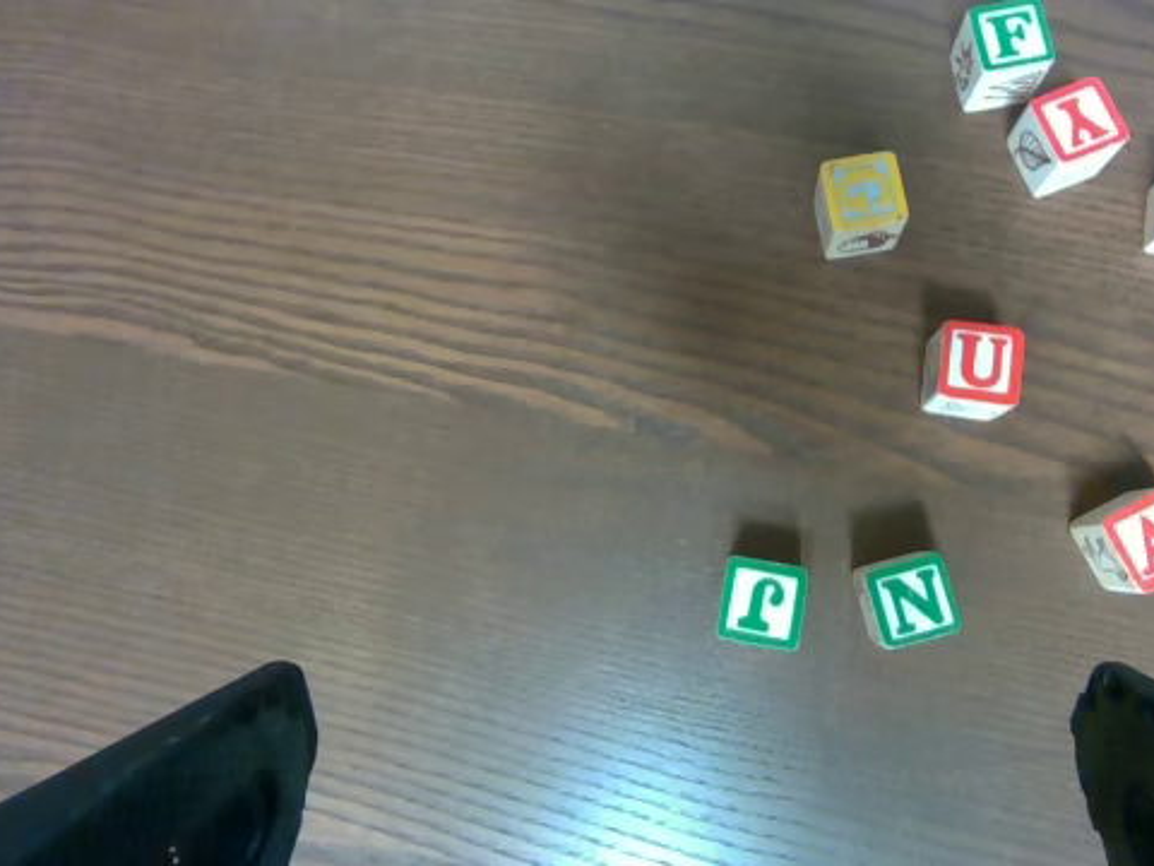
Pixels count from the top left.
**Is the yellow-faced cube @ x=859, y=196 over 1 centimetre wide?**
Yes.

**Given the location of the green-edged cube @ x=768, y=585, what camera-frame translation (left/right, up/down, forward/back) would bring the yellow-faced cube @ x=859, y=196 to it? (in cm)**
left 3.8, then down 14.9, then back 2.2

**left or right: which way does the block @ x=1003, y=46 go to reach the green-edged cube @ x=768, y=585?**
left

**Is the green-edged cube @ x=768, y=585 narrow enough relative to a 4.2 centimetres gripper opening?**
Yes.

